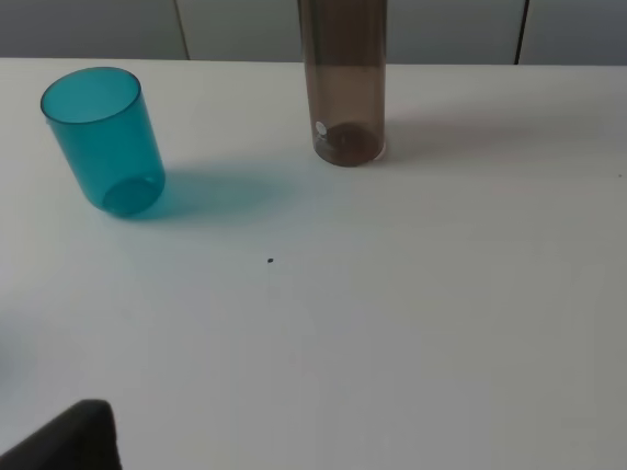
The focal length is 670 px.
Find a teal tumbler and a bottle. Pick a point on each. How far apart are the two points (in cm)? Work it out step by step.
Teal tumbler: at (93, 107), depth ≈ 54.0 cm
Bottle: at (342, 16), depth ≈ 46.6 cm
Difference across the image ≈ 20.6 cm
Depth difference = 54.0 - 46.6 = 7.4 cm
Distance = √(difference across the image² + depth difference²) = √(20.6² + 7.4²) = 21.9 cm
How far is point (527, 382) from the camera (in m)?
0.429
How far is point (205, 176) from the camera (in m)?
0.568
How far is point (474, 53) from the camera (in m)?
0.850
